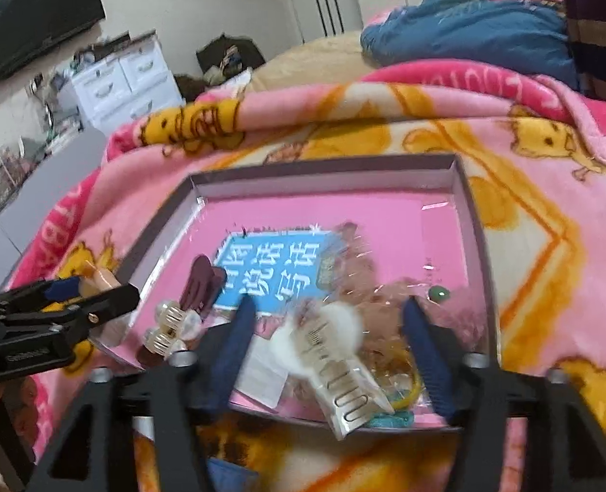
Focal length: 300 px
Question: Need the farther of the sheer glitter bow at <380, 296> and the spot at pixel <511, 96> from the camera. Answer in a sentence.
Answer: Of the sheer glitter bow at <380, 296> and the spot at pixel <511, 96>, the one farther from the camera is the spot at pixel <511, 96>.

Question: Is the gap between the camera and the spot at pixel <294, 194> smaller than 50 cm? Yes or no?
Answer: yes

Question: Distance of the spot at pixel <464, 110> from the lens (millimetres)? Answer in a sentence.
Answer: From the lens, the spot at pixel <464, 110> is about 314 mm away.

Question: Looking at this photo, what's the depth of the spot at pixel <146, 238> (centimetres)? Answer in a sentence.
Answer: The range from the camera to the spot at pixel <146, 238> is 28.4 cm.

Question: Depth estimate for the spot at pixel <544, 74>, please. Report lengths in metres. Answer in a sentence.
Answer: The range from the camera to the spot at pixel <544, 74> is 0.275 m.

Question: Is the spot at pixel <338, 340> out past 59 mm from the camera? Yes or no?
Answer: yes

